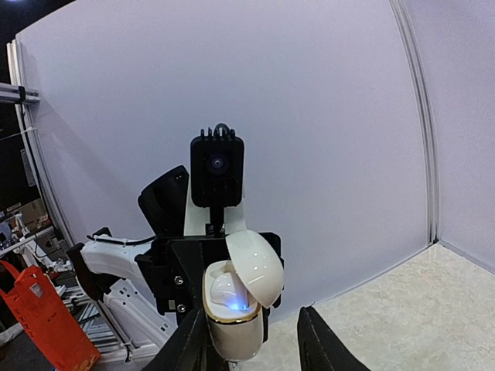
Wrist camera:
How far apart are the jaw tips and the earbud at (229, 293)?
Approximately 1.5 centimeters
